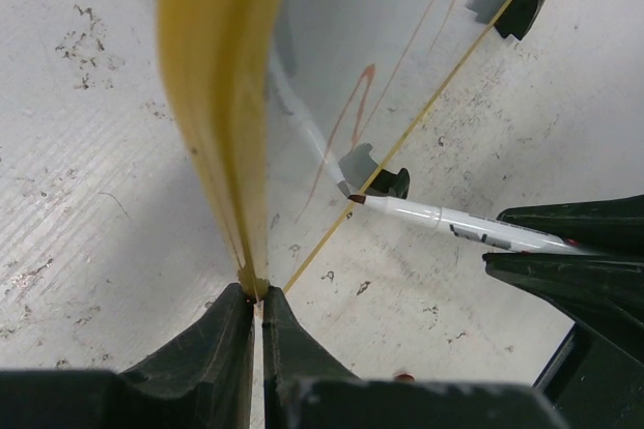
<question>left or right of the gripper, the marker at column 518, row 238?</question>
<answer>right</answer>
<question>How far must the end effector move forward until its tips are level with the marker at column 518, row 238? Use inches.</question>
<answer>approximately 1.1 in</answer>
